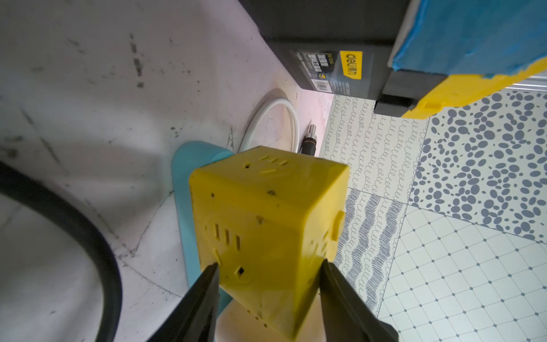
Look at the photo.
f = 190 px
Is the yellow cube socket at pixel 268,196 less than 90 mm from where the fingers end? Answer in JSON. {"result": true}
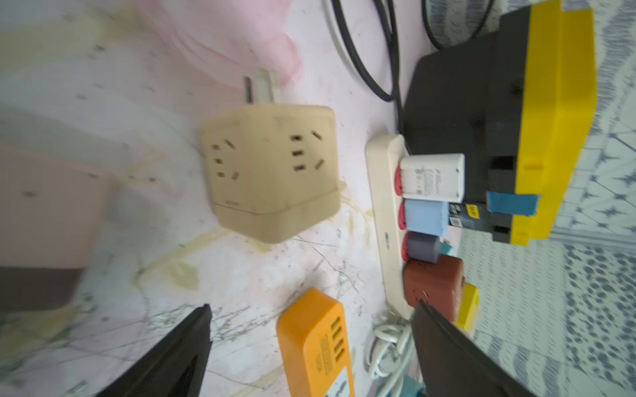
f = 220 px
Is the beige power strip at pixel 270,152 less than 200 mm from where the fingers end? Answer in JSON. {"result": true}
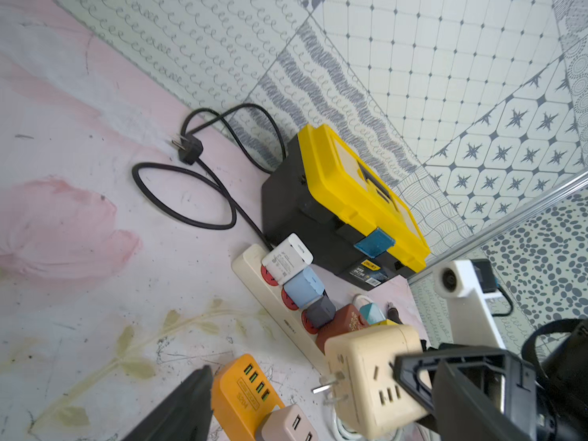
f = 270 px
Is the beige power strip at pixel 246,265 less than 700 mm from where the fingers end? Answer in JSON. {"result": true}
